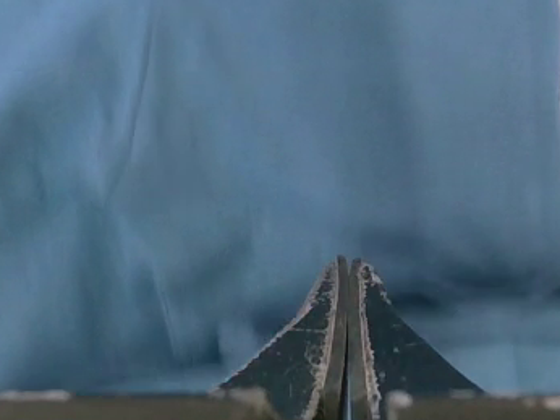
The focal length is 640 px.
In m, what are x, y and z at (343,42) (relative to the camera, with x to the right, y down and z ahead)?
(0.018, -0.046, 0.173)

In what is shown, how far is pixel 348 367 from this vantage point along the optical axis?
88mm

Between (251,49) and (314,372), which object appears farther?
(251,49)

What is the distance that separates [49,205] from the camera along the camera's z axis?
19.0 centimetres

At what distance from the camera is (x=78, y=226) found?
18.9 centimetres

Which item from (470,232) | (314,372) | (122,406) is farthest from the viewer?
(470,232)

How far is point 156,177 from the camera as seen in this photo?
0.181 m

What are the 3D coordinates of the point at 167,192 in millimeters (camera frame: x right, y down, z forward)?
(-31, -5, 180)

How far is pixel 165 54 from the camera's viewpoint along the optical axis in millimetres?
180

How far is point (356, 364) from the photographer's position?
88 mm

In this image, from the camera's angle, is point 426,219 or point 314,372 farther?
point 426,219

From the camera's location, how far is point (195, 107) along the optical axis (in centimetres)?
18.0

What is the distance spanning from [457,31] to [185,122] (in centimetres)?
7.9

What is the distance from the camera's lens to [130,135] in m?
0.182

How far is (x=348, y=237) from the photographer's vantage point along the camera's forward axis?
17.6cm

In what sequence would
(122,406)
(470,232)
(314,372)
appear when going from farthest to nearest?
(470,232)
(314,372)
(122,406)

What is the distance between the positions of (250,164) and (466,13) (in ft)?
0.238

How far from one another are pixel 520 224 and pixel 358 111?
54 millimetres

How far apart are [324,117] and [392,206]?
3.1cm

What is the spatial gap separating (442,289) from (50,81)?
0.125 m

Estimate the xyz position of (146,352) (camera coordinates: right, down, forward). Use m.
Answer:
(-0.038, 0.041, 0.188)

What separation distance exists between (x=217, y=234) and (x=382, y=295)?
7.1cm
